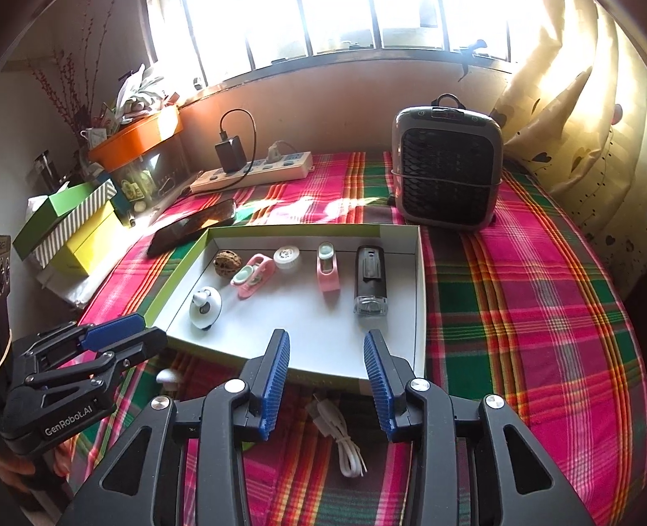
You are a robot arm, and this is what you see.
So which is further, the point at (116, 345) or the point at (206, 255)?
point at (206, 255)
distance from the point at (267, 339) to the point at (501, 144)? Use centimeters. Number only.
28.1
Guess how far the point at (148, 300) is from the lens. Use centimeters. Number only.
27.1
Along the viewing direction, how far away is the point at (501, 144)? Use centimeters. Number only.
18.1
Give the depth of the point at (401, 227) relative to the camera. Use centimeters. Number only.
22.7
How far back from the lens is the point at (267, 339)? Use centimeters. Number only.
20.4
Looking at this photo, what's the depth of the point at (310, 272)? Use centimeters. Number only.
25.0
Can you measure the point at (148, 300) to the point at (310, 272)? Use centimeters. Number only.
21.6
